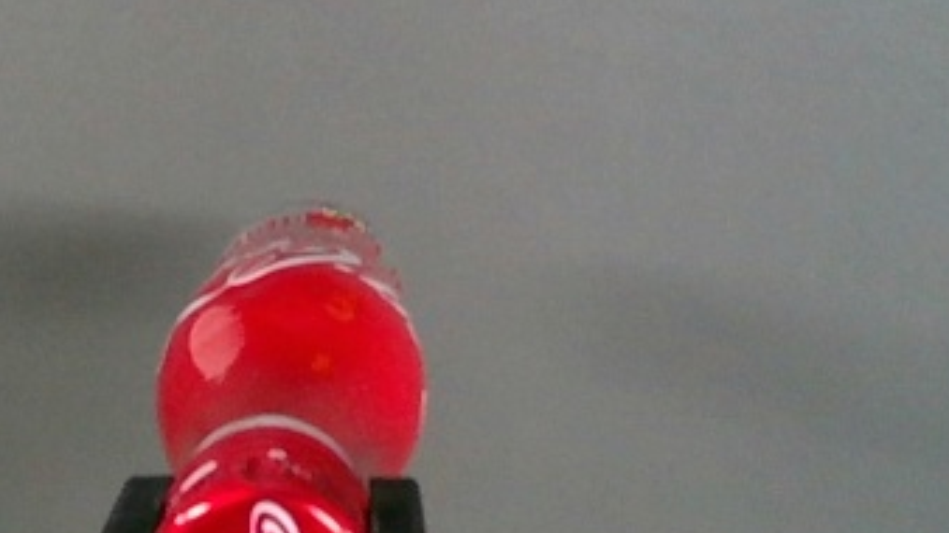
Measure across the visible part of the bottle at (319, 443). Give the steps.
Real span: about 4.1 cm
Edges: (163, 441), (412, 445)
Apparent span = sqrt((412 - 163)^2 + (445 - 441)^2) = 249 px
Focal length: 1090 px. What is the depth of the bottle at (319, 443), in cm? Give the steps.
Depth = focal length * real span / apparent span = 1090 * 4.1 / 249 = 17.9 cm
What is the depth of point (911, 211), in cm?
53.4
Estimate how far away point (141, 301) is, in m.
0.541
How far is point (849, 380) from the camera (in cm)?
55.2
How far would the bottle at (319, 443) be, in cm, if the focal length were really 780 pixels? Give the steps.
Depth = focal length * real span / apparent span = 780 * 4.1 / 249 = 12.8 cm
